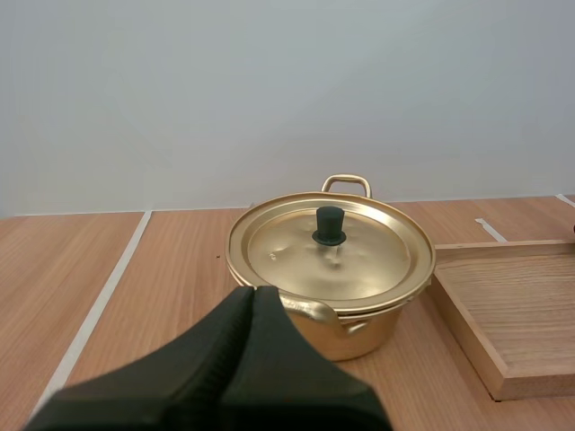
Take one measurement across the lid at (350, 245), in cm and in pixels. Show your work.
Actual span ~ 16.4 cm
Endpoints: (246, 212), (431, 272)
Span in the image = sqrt((431 - 246)**2 + (272 - 212)**2) = 194 px
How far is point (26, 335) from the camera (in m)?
0.294
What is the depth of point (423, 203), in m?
0.511
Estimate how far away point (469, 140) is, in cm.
47.6
